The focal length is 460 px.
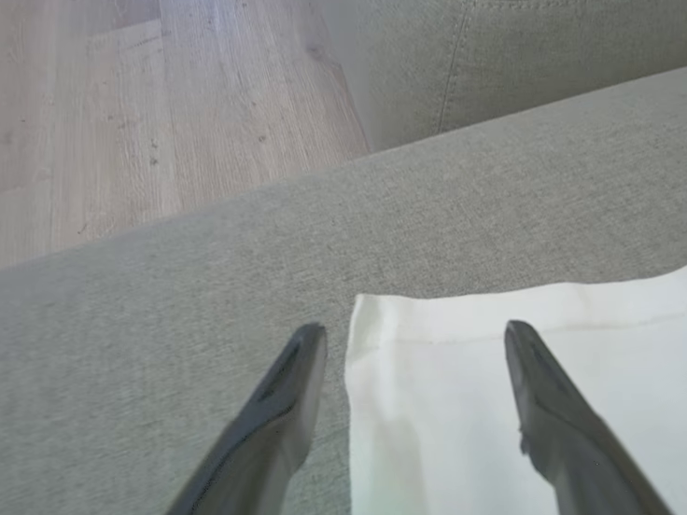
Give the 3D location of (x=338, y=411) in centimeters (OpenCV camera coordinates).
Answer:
(-0.2, 4.8, 13.9)

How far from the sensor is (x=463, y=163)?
0.20m

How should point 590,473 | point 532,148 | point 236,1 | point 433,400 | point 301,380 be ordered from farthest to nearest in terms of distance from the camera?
point 236,1, point 532,148, point 433,400, point 301,380, point 590,473

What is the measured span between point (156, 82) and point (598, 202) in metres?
0.80

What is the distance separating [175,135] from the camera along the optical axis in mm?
746

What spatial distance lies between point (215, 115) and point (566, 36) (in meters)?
0.58

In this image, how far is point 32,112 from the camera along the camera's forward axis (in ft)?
2.67

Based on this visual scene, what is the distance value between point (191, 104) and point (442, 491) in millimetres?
766

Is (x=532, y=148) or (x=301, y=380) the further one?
(x=532, y=148)

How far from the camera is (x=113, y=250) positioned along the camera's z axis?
212 millimetres

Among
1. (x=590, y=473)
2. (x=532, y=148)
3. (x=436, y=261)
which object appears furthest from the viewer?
(x=532, y=148)

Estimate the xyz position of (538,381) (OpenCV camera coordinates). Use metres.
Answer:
(0.036, 0.023, 0.079)

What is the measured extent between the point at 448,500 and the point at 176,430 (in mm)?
87

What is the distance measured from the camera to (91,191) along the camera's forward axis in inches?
28.16

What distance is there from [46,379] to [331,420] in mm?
105

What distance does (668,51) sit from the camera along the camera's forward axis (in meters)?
0.31

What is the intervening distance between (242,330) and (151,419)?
1.55 inches

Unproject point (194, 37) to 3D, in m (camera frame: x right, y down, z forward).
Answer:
(-0.250, -0.374, 0.852)

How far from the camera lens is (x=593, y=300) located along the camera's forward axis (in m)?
0.14

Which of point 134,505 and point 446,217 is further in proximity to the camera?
point 446,217

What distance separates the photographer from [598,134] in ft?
0.63

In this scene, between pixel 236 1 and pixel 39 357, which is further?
pixel 236 1

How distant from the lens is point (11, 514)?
14.4cm
